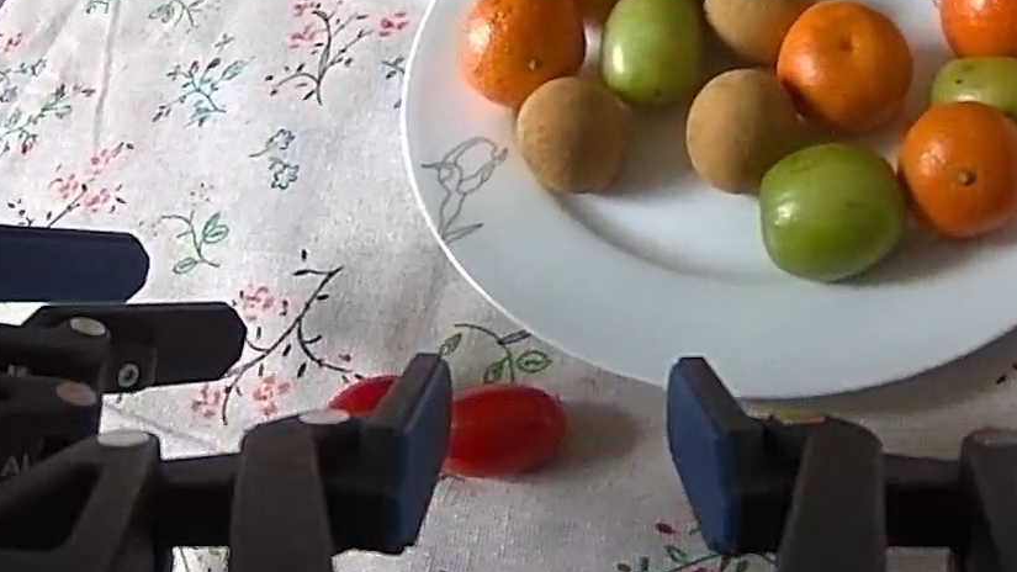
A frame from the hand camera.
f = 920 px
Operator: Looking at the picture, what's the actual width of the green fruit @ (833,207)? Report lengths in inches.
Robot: Around 1.2 in, I'd say.
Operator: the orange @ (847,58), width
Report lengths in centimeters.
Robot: It's about 3.3 cm across.
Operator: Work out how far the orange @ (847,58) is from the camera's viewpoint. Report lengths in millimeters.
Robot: The orange @ (847,58) sits about 209 mm away.
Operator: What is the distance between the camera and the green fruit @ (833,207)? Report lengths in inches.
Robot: Depth: 7.3 in.
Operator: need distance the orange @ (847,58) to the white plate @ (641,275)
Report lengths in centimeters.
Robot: ~7.1 cm
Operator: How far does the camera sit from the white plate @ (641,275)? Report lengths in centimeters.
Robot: Roughly 21.1 cm from the viewpoint.
